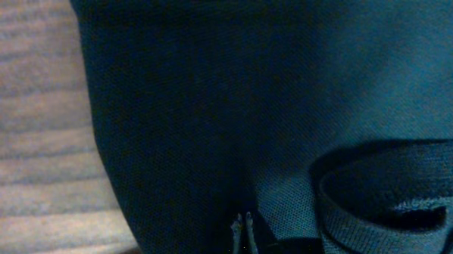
**How far are the tips of the gripper jaws from the black fabric at pixel 245,87?**
5.2 cm.

